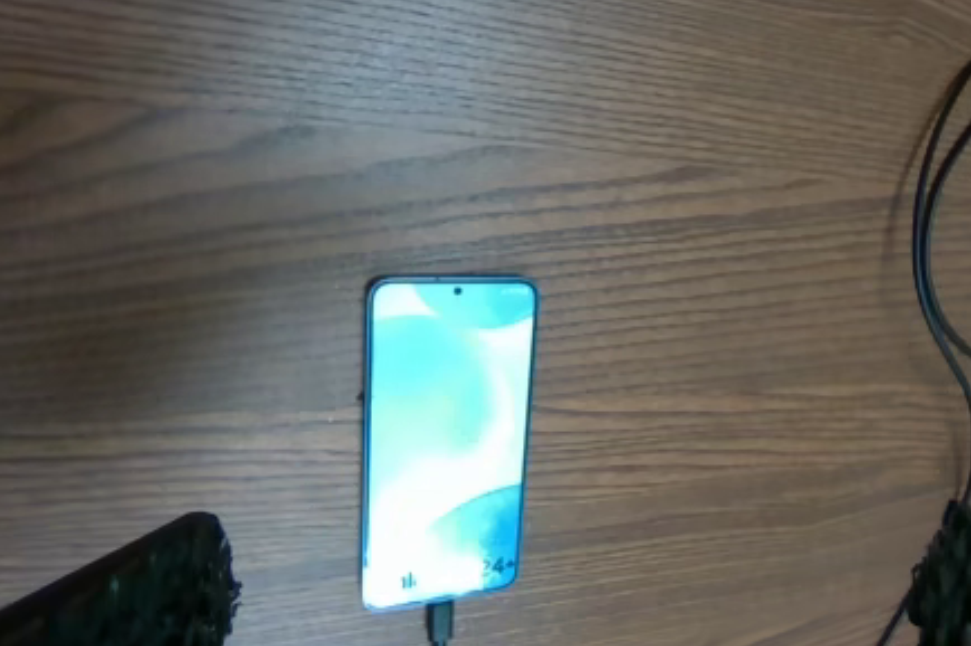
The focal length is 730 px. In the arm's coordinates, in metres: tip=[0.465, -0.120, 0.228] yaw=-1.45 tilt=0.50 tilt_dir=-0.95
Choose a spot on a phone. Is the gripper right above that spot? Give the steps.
Phone: pixel (448, 331)
Going straight down, the gripper lands at: (342, 261)
Offset right in the picture ≈ 0.041 m
Offset up in the picture ≈ -0.032 m
Picture right, in the arm's axes = (cos(yaw), sin(yaw)) = (cos(-1.45), sin(-1.45)) = (0.121, -0.993)
Picture up, in the arm's axes = (-sin(yaw), cos(yaw)) = (0.993, 0.121)
Move = offset right × picture right + offset up × picture up = 0.041 × (0.121, -0.993) + (-0.032) × (0.993, 0.121) = (-0.027, -0.045) m
Target = tip + move = (0.465, -0.120) + (-0.027, -0.045) = (0.438, -0.165) m
Length of the move = √((-0.027)² + (-0.045)²) = 0.052 m
Lined up (within 0.02 m)? 0.052 ≥ 0.02, so no
